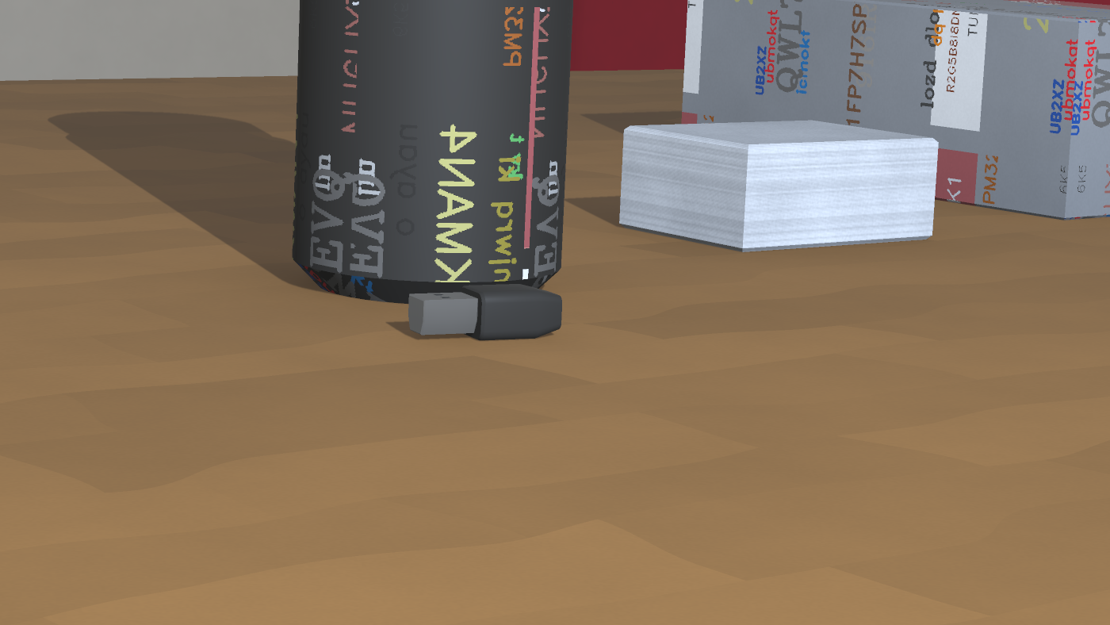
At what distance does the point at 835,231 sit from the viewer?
0.72 meters

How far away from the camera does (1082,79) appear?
798mm

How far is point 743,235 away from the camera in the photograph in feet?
2.31

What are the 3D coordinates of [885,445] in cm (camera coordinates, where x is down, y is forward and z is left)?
(2.3, 47.3, -5.7)

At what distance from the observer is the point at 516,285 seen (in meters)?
0.57

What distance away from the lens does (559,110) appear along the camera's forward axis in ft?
1.99

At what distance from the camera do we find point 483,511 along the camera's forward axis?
41.1 centimetres

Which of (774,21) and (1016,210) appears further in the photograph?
(774,21)

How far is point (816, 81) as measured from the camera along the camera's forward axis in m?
0.87

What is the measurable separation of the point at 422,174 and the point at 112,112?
431mm

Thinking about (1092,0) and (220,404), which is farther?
(1092,0)

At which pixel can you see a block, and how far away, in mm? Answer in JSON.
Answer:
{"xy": [778, 184], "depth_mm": 708}

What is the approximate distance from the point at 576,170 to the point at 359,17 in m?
0.29

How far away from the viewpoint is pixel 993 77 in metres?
0.82

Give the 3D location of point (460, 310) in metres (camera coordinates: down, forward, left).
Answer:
(0.000, 0.555, 0.019)

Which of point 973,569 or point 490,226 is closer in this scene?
point 973,569

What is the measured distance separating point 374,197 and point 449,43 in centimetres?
3.7
